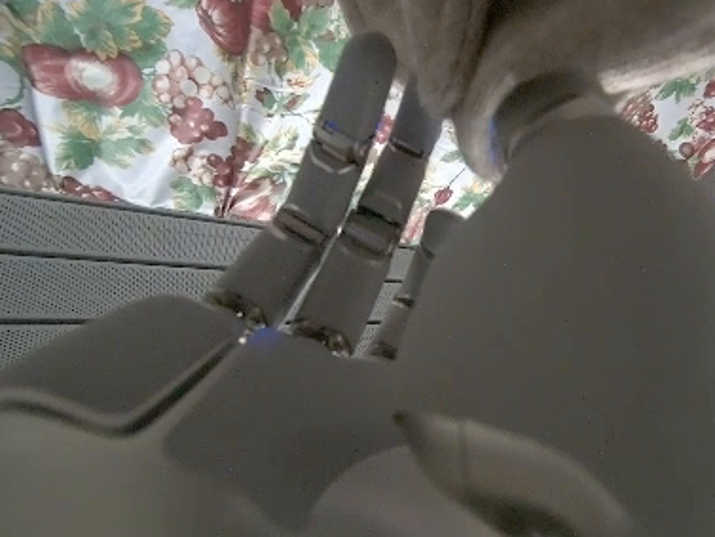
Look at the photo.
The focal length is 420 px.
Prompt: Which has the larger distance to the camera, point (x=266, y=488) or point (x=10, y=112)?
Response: point (x=10, y=112)

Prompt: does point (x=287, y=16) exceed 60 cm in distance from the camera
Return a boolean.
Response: False

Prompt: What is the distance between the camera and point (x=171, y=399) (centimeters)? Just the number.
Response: 6.4

